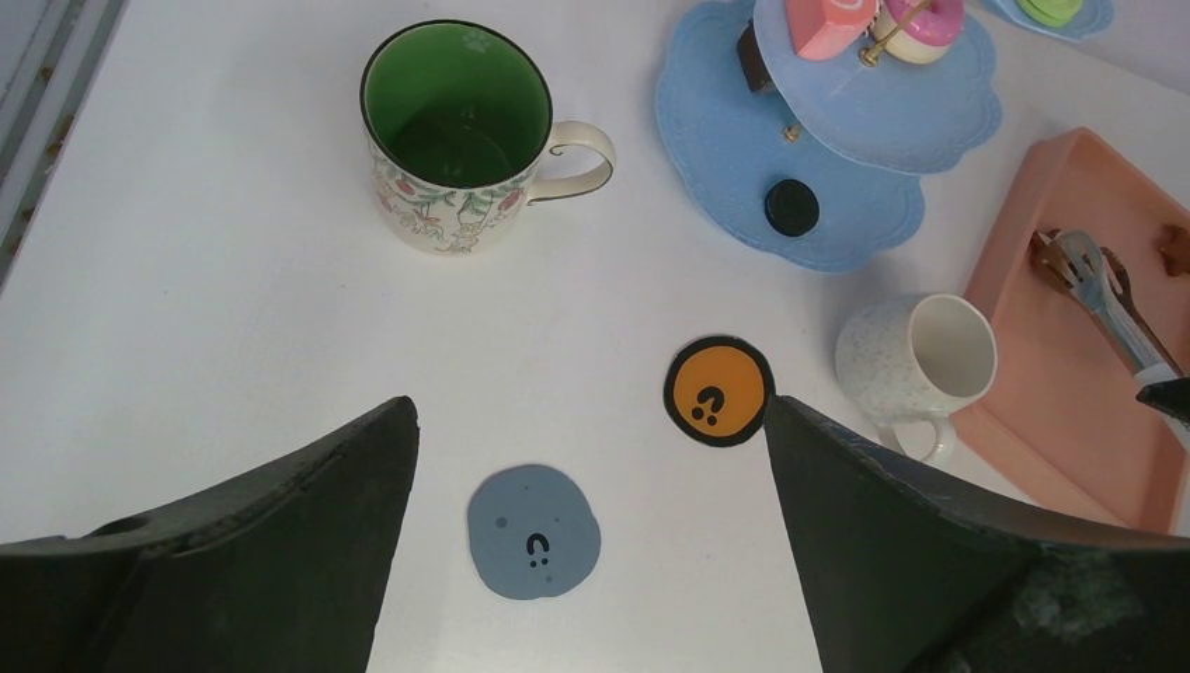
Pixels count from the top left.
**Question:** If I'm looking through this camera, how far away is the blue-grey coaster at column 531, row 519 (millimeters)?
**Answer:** Estimated at 390 millimeters.

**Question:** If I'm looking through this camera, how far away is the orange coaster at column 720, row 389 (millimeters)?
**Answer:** Estimated at 448 millimeters.

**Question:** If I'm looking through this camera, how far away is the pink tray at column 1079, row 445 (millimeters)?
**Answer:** Estimated at 516 millimeters.

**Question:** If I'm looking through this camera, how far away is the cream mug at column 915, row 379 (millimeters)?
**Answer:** Estimated at 401 millimeters.

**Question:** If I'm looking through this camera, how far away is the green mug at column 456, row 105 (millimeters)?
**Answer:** Estimated at 400 millimeters.

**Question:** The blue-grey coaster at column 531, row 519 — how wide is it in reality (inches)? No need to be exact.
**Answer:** I'd say 3 inches.

